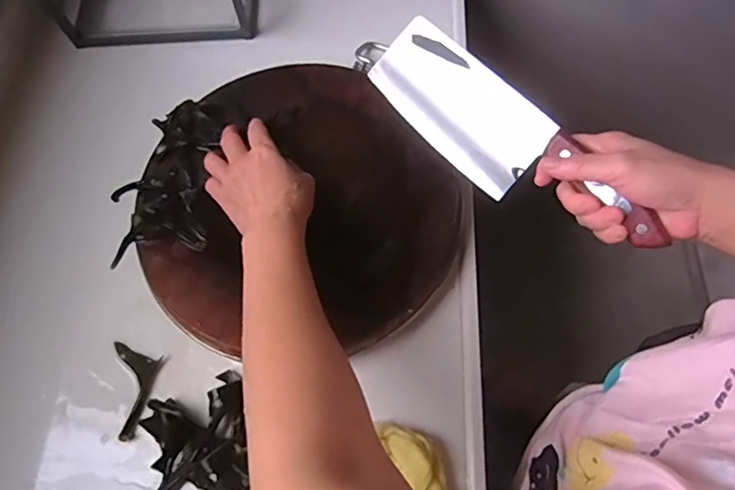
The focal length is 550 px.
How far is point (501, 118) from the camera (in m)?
0.436
